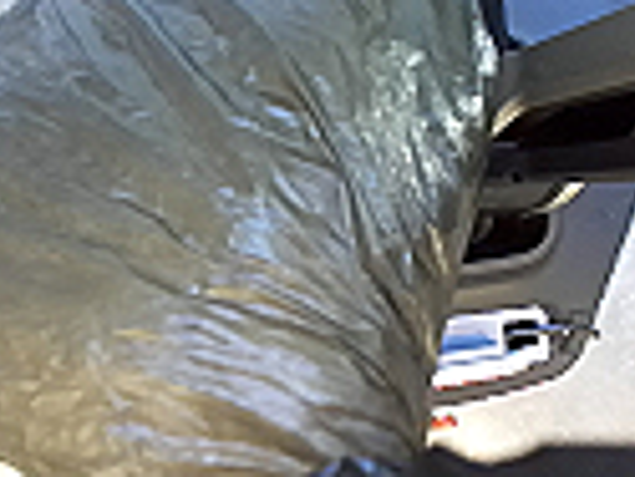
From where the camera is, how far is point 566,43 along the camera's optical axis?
23.8 centimetres

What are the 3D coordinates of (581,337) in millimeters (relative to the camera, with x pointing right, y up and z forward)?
(283, -107, 519)

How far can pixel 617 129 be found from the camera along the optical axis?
264 millimetres

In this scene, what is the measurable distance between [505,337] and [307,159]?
0.425 metres

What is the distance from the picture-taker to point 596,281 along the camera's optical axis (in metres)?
0.528

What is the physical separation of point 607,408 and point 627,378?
3.36 inches

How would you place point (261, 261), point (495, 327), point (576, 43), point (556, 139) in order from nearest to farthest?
point (261, 261) < point (576, 43) < point (556, 139) < point (495, 327)

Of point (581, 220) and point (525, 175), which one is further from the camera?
point (581, 220)

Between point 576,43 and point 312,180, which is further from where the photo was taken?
point 576,43

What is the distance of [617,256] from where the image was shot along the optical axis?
21.05 inches

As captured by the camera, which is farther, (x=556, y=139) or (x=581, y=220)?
(x=581, y=220)

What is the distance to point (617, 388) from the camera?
1095 millimetres

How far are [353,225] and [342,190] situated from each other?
0.035 feet

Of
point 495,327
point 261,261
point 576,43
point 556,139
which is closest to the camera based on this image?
point 261,261

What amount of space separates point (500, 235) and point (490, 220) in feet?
0.062

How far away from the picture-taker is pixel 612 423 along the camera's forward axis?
3.592ft

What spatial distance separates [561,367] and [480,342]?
4.34 inches

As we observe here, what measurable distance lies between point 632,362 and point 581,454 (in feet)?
4.071

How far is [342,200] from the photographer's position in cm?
13.0

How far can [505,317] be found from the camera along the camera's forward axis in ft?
1.609

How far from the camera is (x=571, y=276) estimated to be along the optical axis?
0.515 m

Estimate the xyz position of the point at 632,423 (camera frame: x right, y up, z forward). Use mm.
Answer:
(721, -427, 1113)

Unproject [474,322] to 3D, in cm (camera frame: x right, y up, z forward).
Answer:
(15.9, -8.5, 48.1)
